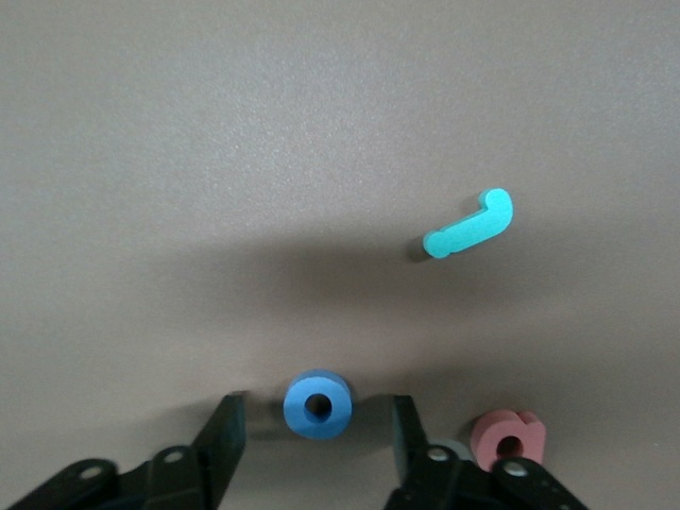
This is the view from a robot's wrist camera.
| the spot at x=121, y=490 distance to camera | 10.6 centimetres. |
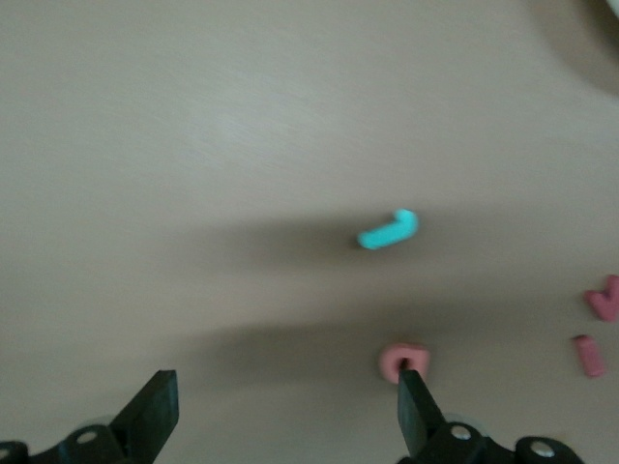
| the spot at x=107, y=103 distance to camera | 21.1 centimetres. |
